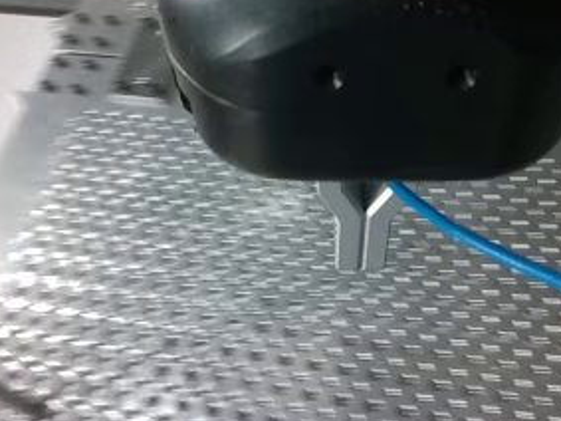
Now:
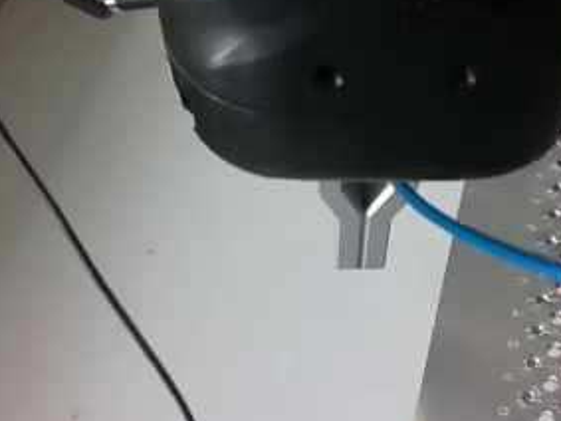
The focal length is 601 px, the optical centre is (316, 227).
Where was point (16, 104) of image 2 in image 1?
out of view
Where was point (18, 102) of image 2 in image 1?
out of view
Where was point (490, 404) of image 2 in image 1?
out of view
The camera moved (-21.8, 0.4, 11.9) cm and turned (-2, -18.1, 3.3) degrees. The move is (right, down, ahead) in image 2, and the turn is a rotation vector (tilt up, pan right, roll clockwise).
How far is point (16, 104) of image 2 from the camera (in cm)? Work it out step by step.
Match in image 1: out of view, so can't triangulate
Depth by eye: about 146.6 cm
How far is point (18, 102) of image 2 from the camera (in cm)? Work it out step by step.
Match in image 1: out of view, so can't triangulate
Depth by eye: about 146.6 cm
